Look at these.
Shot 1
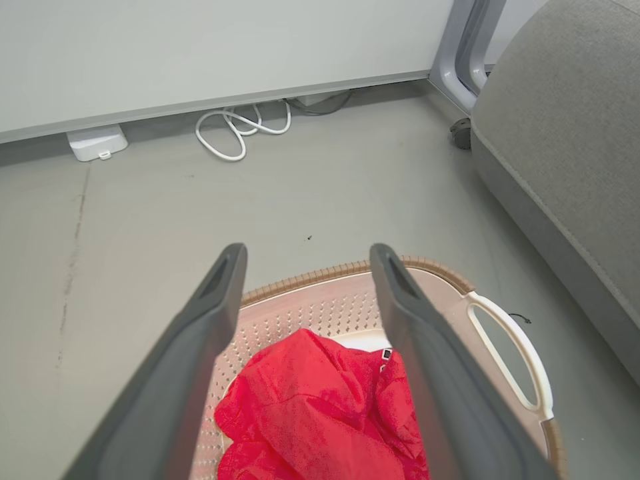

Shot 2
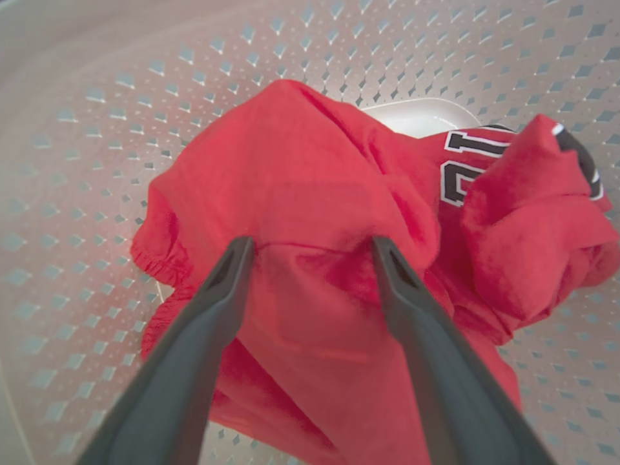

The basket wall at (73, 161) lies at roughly 5 in from the camera.
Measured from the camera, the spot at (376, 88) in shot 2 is 7 in away.
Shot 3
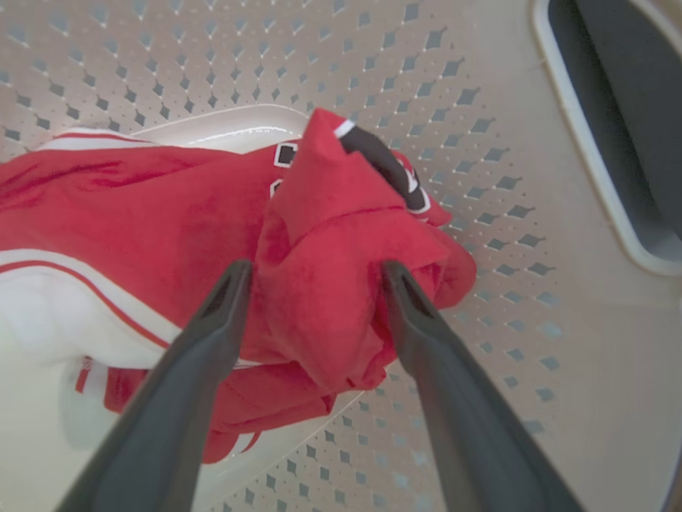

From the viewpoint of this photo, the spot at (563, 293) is 5 in away.
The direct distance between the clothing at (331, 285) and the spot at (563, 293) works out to 4 in.
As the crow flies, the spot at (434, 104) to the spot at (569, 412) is 5 in.
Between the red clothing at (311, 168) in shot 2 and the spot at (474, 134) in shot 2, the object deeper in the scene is the spot at (474, 134) in shot 2.
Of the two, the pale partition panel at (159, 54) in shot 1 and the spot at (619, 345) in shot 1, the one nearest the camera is the spot at (619, 345) in shot 1.
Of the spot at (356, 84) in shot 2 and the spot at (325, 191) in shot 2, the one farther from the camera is the spot at (356, 84) in shot 2.
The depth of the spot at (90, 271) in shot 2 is 6 in.
